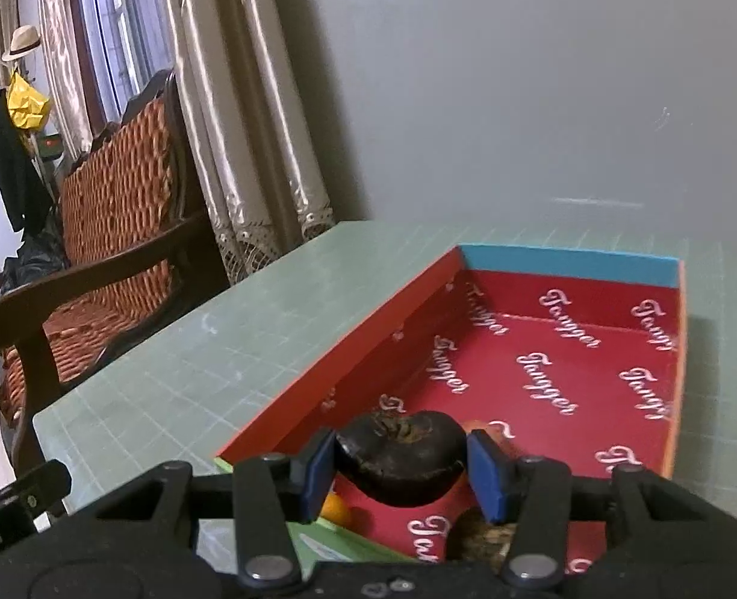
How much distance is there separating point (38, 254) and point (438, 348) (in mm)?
2022

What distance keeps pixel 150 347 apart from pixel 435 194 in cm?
44.0

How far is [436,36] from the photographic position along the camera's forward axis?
0.52 metres

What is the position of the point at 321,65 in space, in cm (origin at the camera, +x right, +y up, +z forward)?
(-8.2, 38.7, 66.9)

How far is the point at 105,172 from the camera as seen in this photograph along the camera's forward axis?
3.819 feet

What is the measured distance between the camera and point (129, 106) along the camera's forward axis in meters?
1.03

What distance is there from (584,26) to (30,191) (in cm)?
235.6

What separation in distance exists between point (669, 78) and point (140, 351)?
0.65 m

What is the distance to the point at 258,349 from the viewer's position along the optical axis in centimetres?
38.1

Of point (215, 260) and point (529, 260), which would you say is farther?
point (215, 260)

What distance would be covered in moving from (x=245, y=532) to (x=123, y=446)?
0.29 m

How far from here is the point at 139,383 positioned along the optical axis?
379 mm

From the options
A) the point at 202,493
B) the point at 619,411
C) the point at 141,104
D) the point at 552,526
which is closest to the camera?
the point at 552,526

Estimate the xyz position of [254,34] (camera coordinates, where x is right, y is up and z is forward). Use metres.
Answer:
(-0.187, 0.426, 0.613)

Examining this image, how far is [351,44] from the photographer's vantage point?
2.020 ft

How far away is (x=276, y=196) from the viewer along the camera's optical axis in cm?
73.3

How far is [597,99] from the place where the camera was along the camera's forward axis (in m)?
0.43

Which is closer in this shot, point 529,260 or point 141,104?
point 529,260

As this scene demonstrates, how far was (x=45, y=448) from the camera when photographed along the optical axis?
12.51 inches

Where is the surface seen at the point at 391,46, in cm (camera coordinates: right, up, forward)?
(2.7, 36.6, 57.4)

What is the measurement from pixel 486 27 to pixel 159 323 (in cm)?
74.0

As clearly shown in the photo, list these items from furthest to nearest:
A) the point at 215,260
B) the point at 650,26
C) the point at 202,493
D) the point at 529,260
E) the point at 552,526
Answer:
the point at 215,260 → the point at 650,26 → the point at 529,260 → the point at 202,493 → the point at 552,526

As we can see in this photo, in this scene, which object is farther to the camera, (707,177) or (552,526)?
(707,177)
